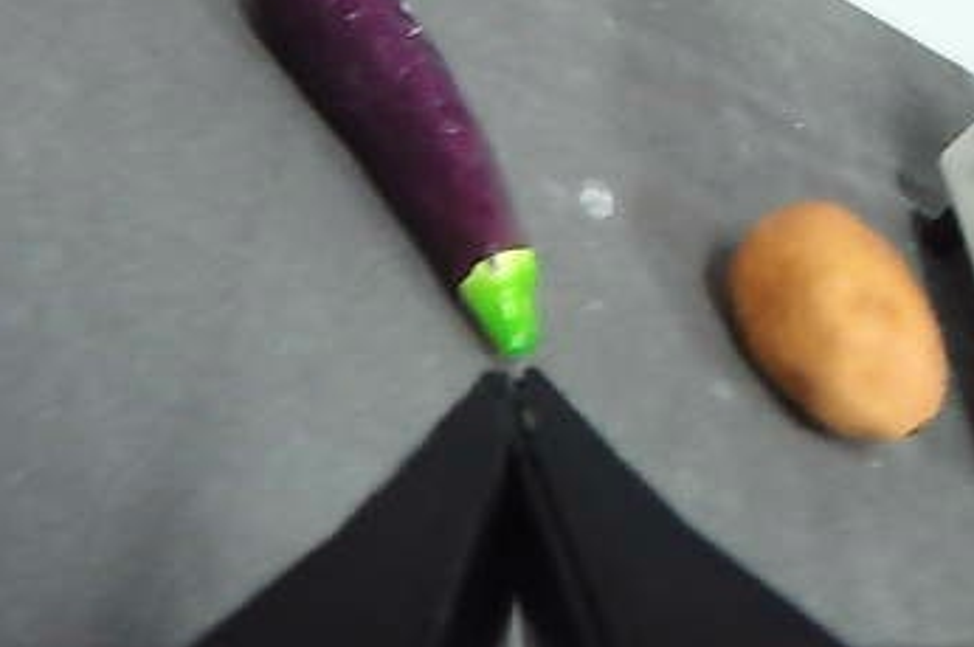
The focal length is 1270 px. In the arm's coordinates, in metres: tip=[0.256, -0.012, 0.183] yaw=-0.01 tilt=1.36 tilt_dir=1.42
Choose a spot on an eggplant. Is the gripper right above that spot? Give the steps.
Eggplant: pixel (392, 125)
Spot straight below the gripper: below the image
Gap right in the image ≈ 0.038 m
Gap up in the image ≈ 0.253 m
Image right, in the arm's axes = (cos(yaw), sin(yaw)) = (cos(-0.01), sin(-0.01)) = (1.000, -0.010)
Image up, in the arm's axes = (-sin(yaw), cos(yaw)) = (0.010, 1.000)
Move = gap right × image right + gap up × image up = 0.038 × (1.000, -0.010) + 0.253 × (0.010, 1.000) = (0.041, 0.253) m
New position = tip + move = (0.256, -0.012) + (0.041, 0.253) = (0.297, 0.241) m
Length of the move = √(0.041² + 0.253²) = 0.256 m
Lined up (within 0.02 m)? 0.256 ≥ 0.02, so no
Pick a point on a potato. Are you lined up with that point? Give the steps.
Potato: pixel (834, 316)
Spot straight below the gripper: below the image
Gap right in the image ≈ 0.201 m
Gap up in the image ≈ 0.241 m
Image right, in the arm's axes = (cos(yaw), sin(yaw)) = (cos(-0.01), sin(-0.01)) = (1.000, -0.010)
Image up, in the arm's axes = (-sin(yaw), cos(yaw)) = (0.010, 1.000)
Move = gap right × image right + gap up × image up = 0.201 × (1.000, -0.010) + 0.241 × (0.010, 1.000) = (0.203, 0.239) m
New position = tip + move = (0.256, -0.012) + (0.203, 0.239) = (0.459, 0.227) m
Length of the move = √(0.203² + 0.239²) = 0.314 m
Lined up (within 0.02 m)? 0.314 ≥ 0.02, so no
